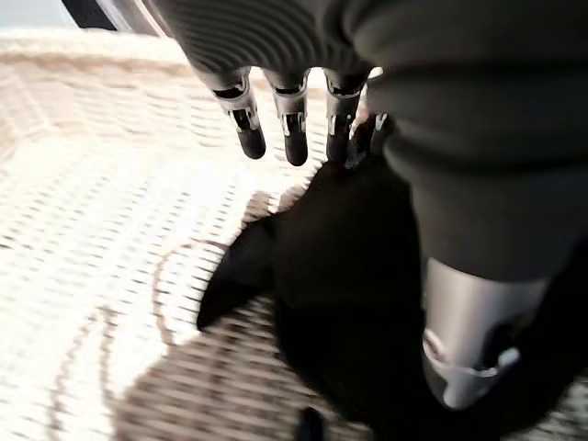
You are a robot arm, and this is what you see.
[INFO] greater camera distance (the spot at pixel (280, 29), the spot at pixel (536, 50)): The spot at pixel (280, 29)
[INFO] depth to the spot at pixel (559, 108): 4.2 cm
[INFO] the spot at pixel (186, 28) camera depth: 7.4 cm
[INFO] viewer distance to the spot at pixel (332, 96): 13.4 cm
